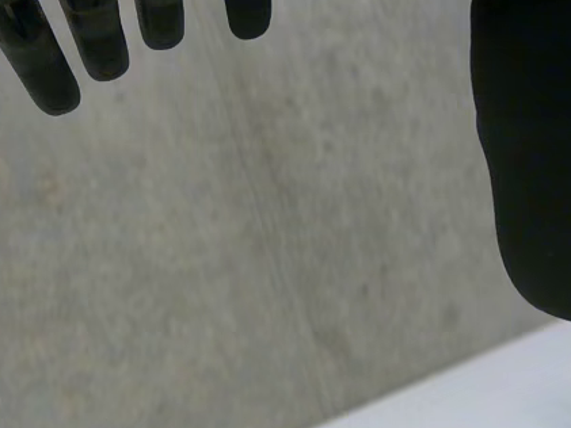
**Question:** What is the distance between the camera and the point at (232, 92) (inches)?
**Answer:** 27.5 in

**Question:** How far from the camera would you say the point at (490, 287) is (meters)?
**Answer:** 0.788 m

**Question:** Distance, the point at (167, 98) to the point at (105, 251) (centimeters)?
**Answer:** 20.8 cm

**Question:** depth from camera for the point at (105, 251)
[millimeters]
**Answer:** 646 mm

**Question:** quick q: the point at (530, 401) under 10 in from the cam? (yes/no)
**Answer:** no

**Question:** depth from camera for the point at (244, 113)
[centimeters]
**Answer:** 70.1 cm

